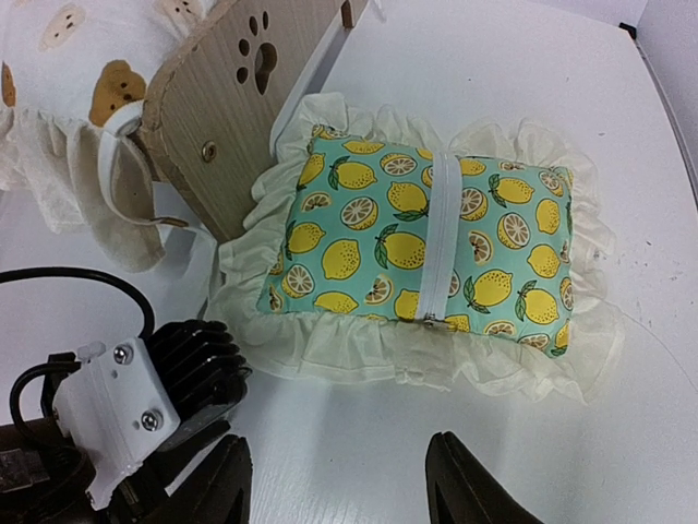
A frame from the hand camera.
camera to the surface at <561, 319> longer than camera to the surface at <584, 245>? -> No.
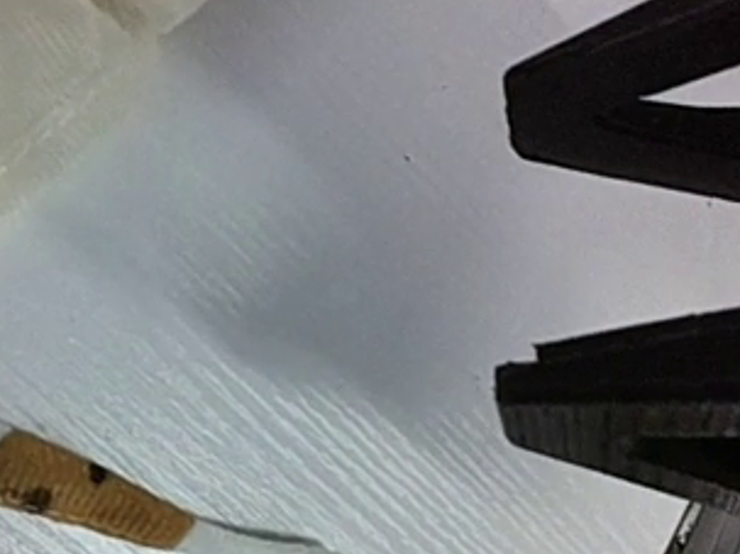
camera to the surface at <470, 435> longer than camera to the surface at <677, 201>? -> No.
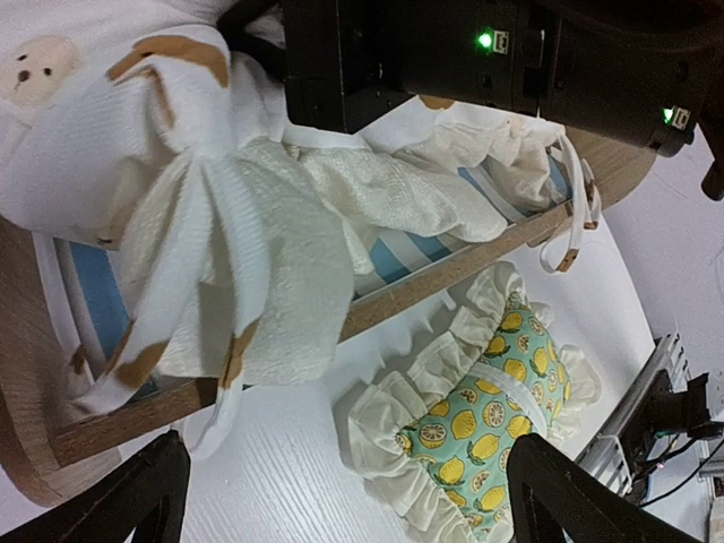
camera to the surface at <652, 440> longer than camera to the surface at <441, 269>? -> Yes.
